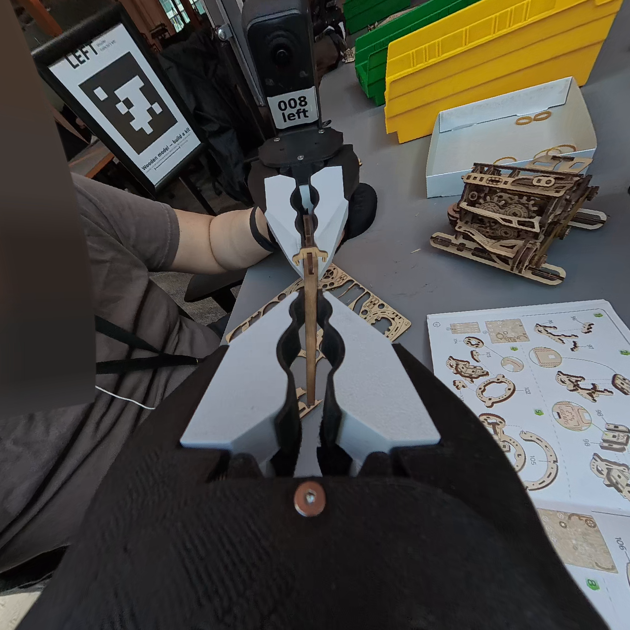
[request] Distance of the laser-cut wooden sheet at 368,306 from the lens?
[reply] Approx. 12.2 in
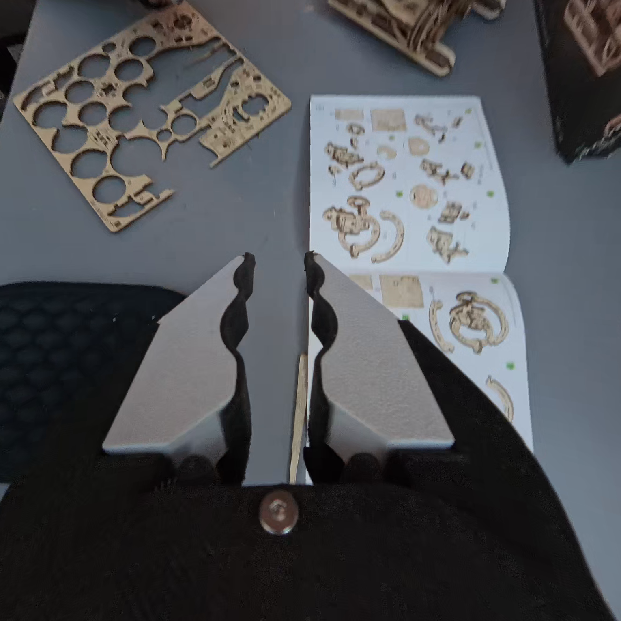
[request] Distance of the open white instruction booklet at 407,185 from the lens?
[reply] Approx. 9.5 in
